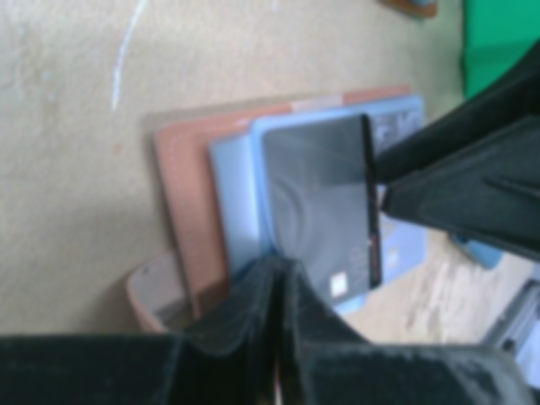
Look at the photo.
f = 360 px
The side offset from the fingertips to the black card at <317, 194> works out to 1.5 centimetres right.
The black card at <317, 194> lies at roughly 15.0 centimetres from the camera.
